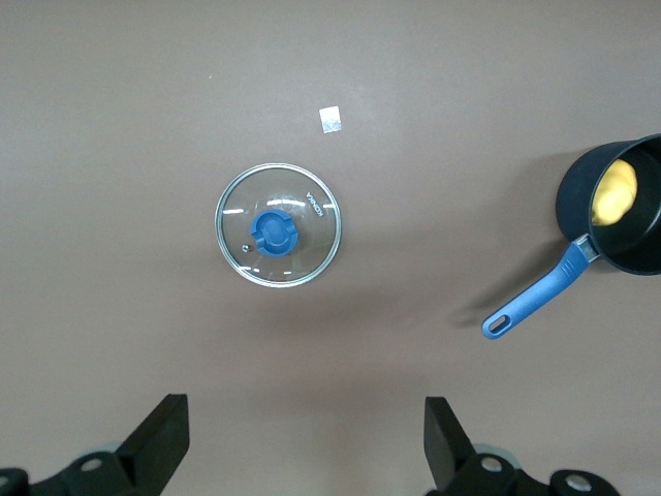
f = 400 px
[request] Up-down offset from the TCP line to the small white tag at (332, 123), per the wrist camera? [inches] A rough figure will do.
[reply] Up 8 in.
[request] Gripper needs to go left or right to reach the blue knob at (274, 231)?
[reply] Left.
[request] In the wrist cam, what up/down offset separates the end effector's pointing axis from the blue knob at (274, 231)? [inches] A rough figure will do.
[reply] Up 2 in.
[request] Approach-axis distance from fingertips to the small white tag at (332, 123), please. [inches] A rough figure will do.
[reply] About 15 in.
[request] I need the approach-axis distance from the fingertips to the blue knob at (274, 231). [inches] A rough figure will do.
[reply] About 13 in.
